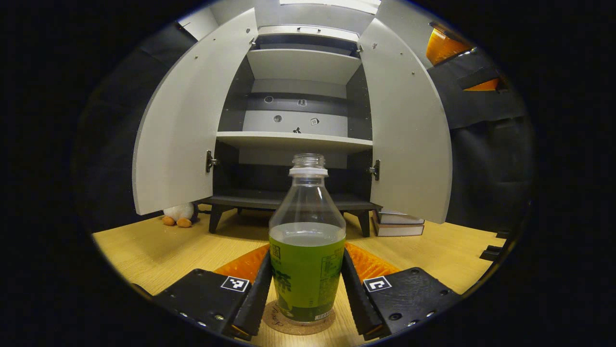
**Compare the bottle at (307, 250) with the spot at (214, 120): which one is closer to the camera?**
The bottle at (307, 250)

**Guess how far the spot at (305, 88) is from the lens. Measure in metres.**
0.644m

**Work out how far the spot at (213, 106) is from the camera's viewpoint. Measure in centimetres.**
29.9cm

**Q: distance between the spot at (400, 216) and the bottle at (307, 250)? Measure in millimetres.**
487mm

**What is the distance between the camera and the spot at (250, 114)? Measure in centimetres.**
62.1cm

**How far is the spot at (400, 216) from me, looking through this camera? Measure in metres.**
0.440m

